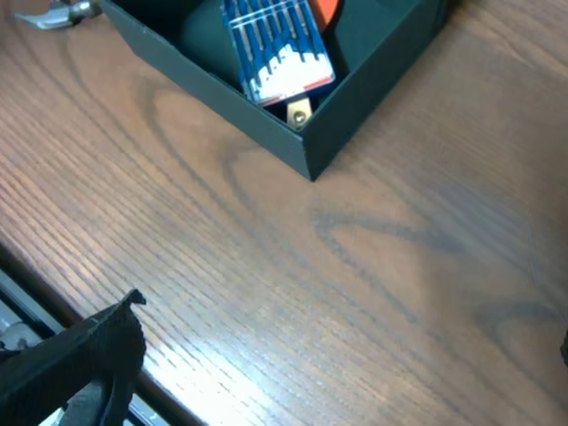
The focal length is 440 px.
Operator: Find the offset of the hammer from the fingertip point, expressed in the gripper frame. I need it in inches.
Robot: Approximately 10.2 in left, 1.6 in up and 13.5 in forward.
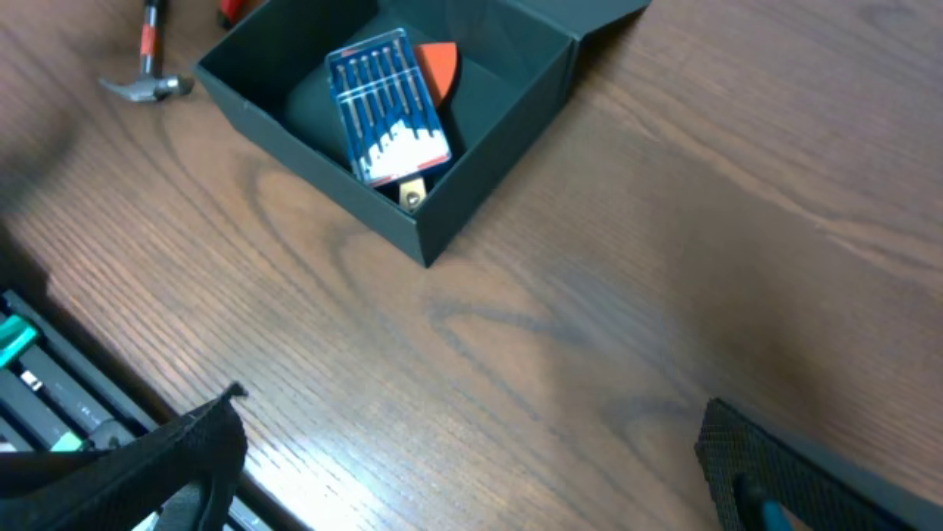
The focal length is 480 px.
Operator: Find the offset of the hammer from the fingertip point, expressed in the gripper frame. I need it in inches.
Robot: Approximately 10.4 in left, 1.6 in up and 13.6 in forward.
